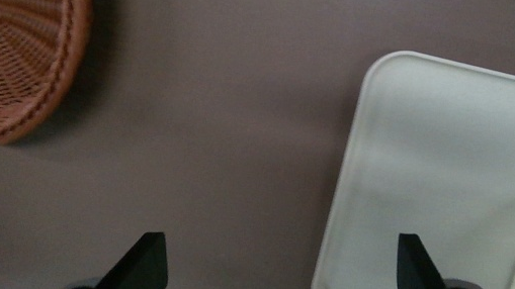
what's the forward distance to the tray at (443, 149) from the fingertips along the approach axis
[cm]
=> 17.3
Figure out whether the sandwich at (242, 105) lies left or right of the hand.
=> no sandwich in view
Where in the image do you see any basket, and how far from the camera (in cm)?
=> (29, 16), 37.1cm
